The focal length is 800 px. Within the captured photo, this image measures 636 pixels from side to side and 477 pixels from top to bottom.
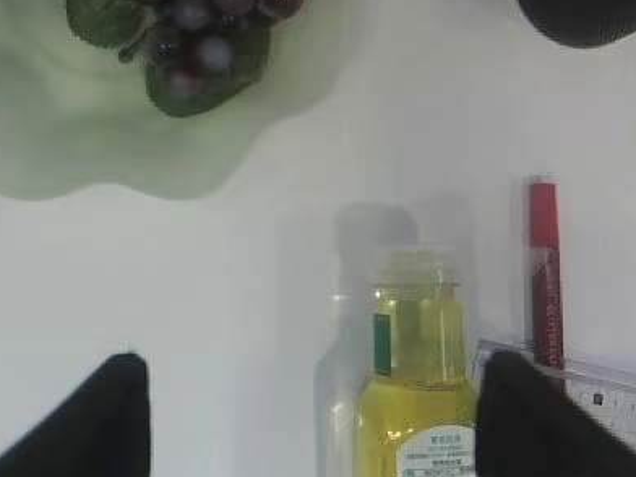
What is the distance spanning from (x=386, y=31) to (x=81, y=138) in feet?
0.531

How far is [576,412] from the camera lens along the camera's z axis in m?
0.101

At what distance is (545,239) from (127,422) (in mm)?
338

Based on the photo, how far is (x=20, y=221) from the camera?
36.1 centimetres

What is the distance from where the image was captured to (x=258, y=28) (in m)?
0.346

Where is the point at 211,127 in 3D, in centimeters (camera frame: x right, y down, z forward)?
(-4.7, -4.9, 34.8)

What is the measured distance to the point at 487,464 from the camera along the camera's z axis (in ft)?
0.377

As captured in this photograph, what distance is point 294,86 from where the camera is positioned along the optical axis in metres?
0.347

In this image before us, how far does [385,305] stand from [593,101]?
0.560 feet

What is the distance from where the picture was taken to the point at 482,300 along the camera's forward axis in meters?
0.412

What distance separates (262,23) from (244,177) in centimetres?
8.0

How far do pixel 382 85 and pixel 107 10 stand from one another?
0.454ft

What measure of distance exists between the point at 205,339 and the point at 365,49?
0.165 m

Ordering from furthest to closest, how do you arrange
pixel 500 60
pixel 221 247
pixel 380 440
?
pixel 500 60 → pixel 221 247 → pixel 380 440

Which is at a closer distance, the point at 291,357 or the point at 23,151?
the point at 23,151

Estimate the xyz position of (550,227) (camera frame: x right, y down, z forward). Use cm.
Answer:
(11.9, -0.6, 41.1)

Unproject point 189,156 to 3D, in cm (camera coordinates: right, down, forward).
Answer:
(-5.6, -3.6, 34.5)

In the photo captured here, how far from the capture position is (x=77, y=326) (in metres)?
0.366

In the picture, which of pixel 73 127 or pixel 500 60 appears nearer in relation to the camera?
pixel 73 127

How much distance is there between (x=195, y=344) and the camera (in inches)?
14.90

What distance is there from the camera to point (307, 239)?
1.286ft

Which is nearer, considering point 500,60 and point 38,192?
point 38,192

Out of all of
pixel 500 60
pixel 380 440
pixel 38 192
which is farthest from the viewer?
pixel 500 60
